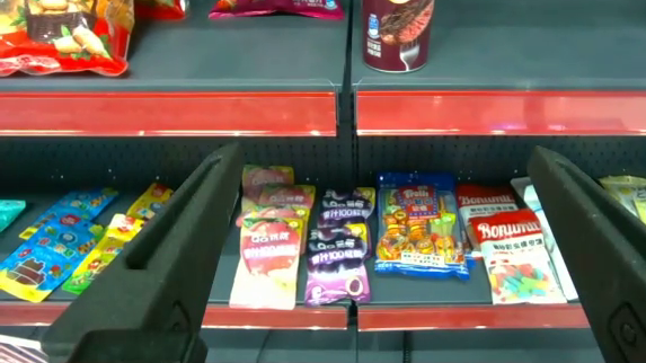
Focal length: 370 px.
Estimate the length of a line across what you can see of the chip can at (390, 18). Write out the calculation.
Actual size ≈ 6.1 cm
Endpoints: (363, 18), (431, 18)
Apparent size = 431 − 363 = 68 px
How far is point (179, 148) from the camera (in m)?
0.748
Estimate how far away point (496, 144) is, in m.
0.768
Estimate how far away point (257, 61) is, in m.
0.369
